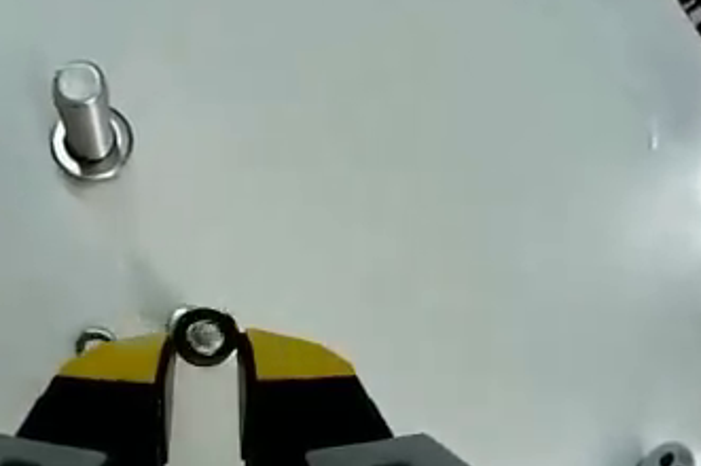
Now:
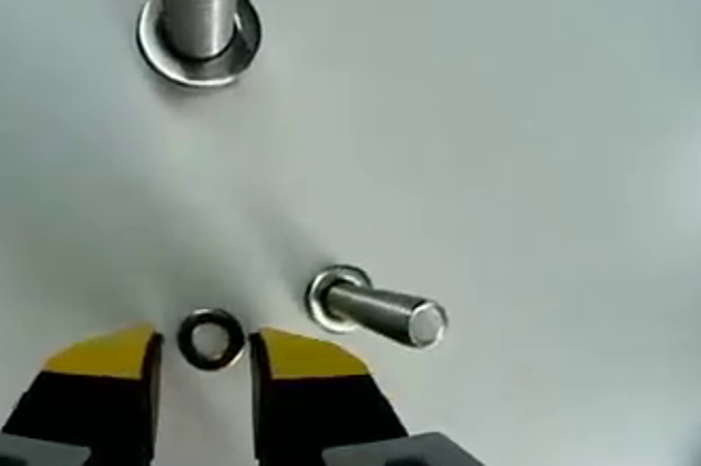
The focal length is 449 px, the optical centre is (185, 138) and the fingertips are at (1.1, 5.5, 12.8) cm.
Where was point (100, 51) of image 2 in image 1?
[26, 146]
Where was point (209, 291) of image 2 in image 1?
[106, 326]
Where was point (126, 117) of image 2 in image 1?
[43, 200]
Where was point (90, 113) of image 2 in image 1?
[18, 194]
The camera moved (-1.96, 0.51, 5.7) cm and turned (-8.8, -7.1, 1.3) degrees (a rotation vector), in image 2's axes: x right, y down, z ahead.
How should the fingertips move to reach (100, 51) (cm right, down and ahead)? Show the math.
Match in image 1: (26, 146)
Lens distortion: too large to triangulate
Depth by eye ≈ 14.9 cm
Right of the camera = (x - centre x) × depth / focal length = (100 - 185) × 14.9 / 449 = -2.8 cm
Down from the camera = (y - centre y) × depth / focal length = (51 - 138) × 14.9 / 449 = -2.9 cm
From the fingertips = (right, down, depth) - fingertips = (-2.8, -2.9, 14.9) - (1.1, 5.5, 12.8) = (-3.9, -8.4, 2.1) cm
Between the fingers? no
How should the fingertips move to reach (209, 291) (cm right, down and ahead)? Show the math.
Match in image 1: (106, 326)
Lens distortion: too large to triangulate
Depth by eye ≈ 12.9 cm
Right of the camera ≈ 0.7 cm
Down from the camera ≈ 4.6 cm
From the fingertips = (right, down, depth) - fingertips = (0.7, 4.6, 12.9) - (1.1, 5.5, 12.8) = (-0.4, -0.9, 0.1) cm
Between the fingers? yes
